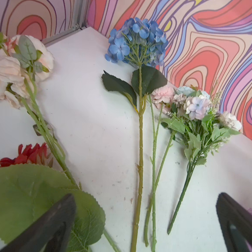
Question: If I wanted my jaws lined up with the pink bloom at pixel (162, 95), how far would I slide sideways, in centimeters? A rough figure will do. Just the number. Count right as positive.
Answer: 5

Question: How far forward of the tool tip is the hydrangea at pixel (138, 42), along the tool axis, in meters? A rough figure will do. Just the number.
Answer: 0.40

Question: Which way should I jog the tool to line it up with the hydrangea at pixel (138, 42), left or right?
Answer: left

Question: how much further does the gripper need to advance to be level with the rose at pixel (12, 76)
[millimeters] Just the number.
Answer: 156

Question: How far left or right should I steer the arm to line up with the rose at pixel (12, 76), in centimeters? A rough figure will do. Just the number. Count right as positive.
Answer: -19

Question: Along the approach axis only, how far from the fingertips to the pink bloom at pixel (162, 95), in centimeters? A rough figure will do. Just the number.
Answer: 32

